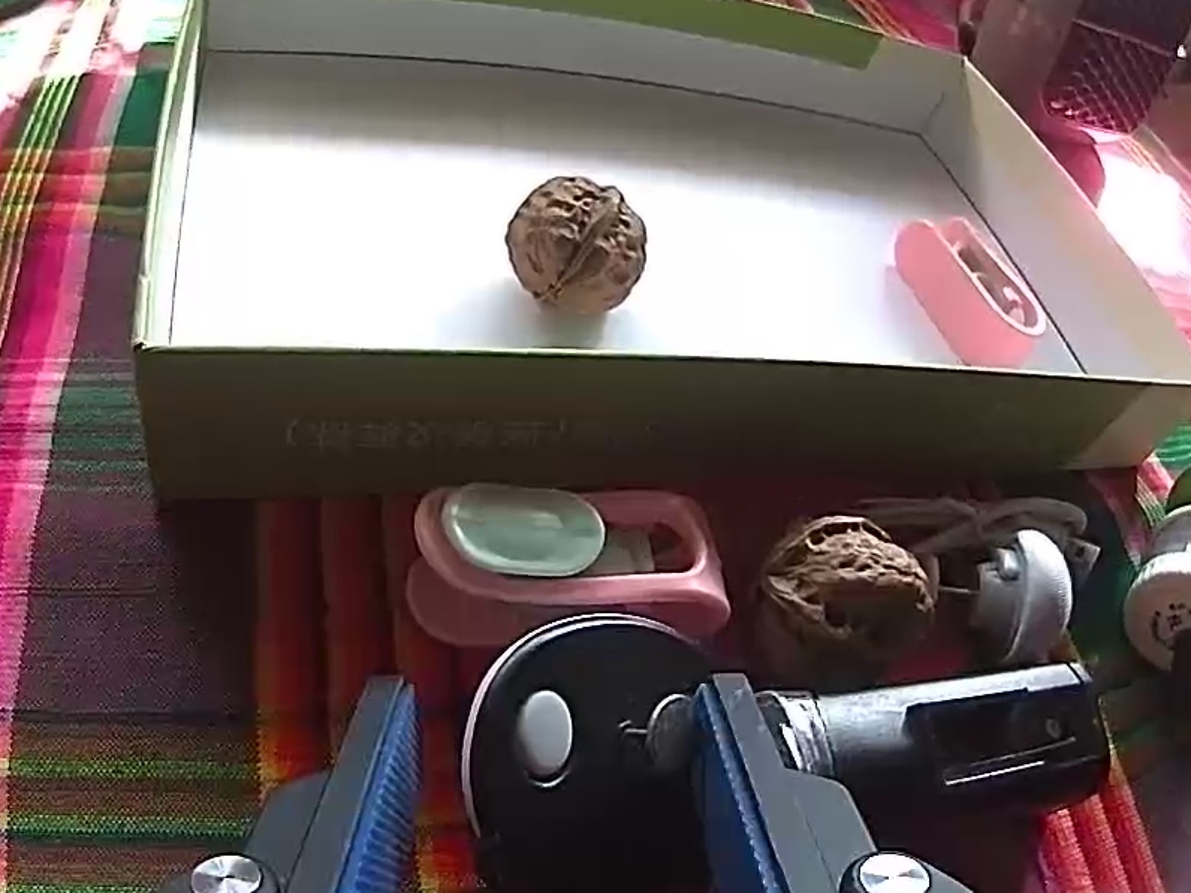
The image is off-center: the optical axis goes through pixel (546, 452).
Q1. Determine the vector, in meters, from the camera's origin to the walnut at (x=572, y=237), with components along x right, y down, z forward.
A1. (0.004, -0.043, 0.170)

